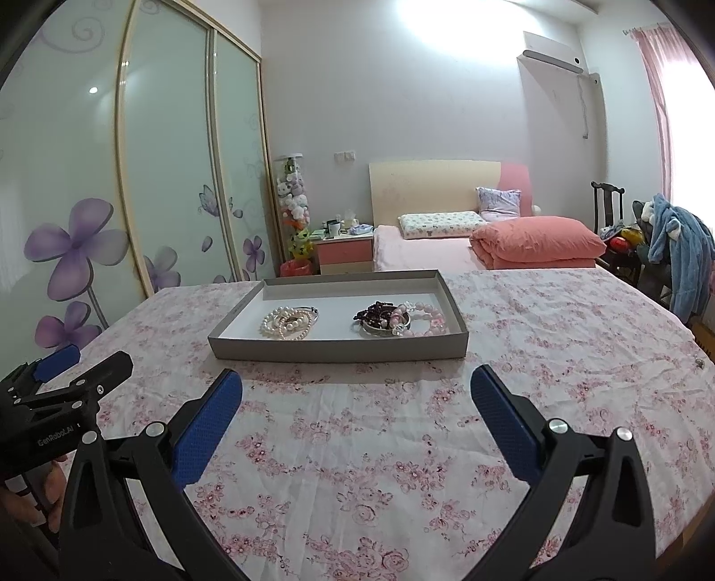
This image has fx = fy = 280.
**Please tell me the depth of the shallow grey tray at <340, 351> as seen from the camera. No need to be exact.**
Around 306 millimetres.

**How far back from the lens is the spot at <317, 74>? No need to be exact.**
Around 1891 millimetres.

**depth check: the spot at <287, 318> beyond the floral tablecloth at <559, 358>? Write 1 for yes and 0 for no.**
1

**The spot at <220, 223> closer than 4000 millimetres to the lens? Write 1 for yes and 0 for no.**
1

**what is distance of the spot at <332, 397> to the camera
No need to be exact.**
Around 267 millimetres.

